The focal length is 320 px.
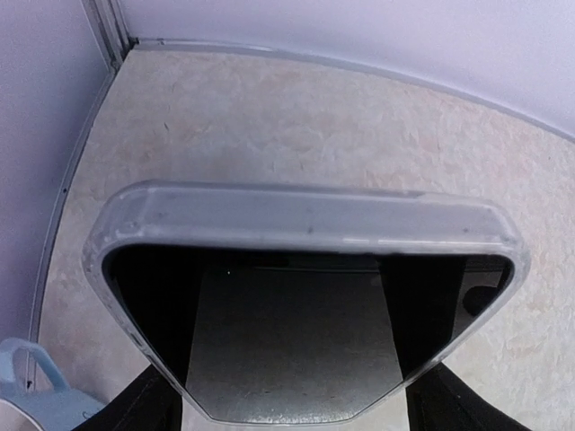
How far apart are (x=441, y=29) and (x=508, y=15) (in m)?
0.092

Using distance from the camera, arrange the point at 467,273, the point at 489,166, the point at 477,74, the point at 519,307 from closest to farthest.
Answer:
1. the point at 467,273
2. the point at 519,307
3. the point at 489,166
4. the point at 477,74

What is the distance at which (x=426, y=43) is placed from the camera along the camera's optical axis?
33.5 cm

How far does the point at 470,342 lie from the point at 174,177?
328 mm

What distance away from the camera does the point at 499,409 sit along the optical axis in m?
0.237

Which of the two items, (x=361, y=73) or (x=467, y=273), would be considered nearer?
(x=467, y=273)

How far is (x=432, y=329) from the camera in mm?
60

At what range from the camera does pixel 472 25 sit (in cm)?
29.1

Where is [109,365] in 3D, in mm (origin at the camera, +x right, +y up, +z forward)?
(-151, -127, 218)

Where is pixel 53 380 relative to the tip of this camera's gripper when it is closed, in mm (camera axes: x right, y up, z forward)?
(-180, -74, 78)

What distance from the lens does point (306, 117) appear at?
0.322m

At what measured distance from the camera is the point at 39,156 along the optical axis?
0.258 m

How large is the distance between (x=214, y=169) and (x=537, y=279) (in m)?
0.386

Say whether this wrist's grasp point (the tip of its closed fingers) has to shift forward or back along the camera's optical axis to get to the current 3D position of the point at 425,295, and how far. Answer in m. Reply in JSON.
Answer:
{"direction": "back", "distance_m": 0.041}

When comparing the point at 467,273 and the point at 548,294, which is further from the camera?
the point at 548,294

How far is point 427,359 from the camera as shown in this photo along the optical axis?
70 mm

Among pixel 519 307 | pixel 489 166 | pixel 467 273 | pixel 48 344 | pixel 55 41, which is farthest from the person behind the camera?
pixel 489 166

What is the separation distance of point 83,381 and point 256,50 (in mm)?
406

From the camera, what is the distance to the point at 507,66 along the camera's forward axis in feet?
1.097

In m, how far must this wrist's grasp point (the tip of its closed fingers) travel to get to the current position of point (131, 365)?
0.197

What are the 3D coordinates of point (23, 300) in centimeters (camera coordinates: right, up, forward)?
(-27.5, -8.8, 24.1)

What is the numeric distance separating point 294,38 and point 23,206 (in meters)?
0.366

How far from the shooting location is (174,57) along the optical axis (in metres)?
0.333

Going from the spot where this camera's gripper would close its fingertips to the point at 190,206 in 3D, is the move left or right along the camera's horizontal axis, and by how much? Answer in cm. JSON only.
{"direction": "left", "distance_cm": 1.6}

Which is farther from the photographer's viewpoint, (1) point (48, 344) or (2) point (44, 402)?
(1) point (48, 344)

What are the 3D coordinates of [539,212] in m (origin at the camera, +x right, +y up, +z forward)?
(0.329, 0.005, 0.325)

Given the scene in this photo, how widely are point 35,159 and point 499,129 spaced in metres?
0.569
